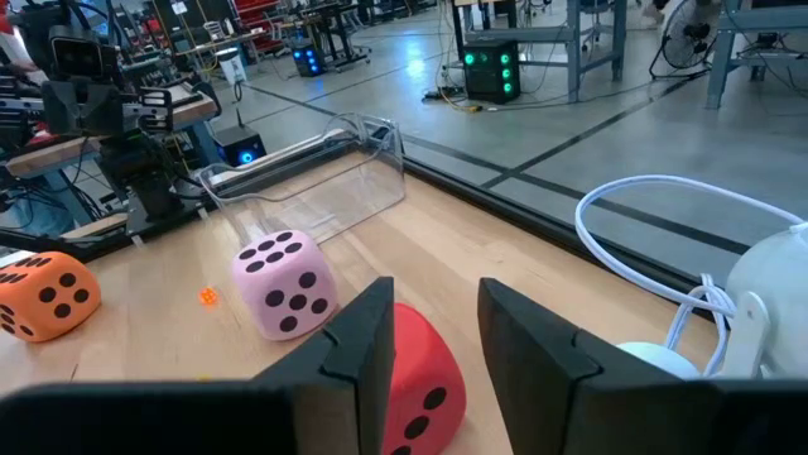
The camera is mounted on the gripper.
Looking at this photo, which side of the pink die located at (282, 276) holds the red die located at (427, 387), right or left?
right
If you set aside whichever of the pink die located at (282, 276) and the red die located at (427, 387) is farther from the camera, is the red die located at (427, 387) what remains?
yes
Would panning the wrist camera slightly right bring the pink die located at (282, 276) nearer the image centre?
no
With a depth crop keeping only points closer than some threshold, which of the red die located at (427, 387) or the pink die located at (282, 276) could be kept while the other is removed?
the red die
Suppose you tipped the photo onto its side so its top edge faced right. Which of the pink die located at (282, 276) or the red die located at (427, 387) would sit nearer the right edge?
the pink die
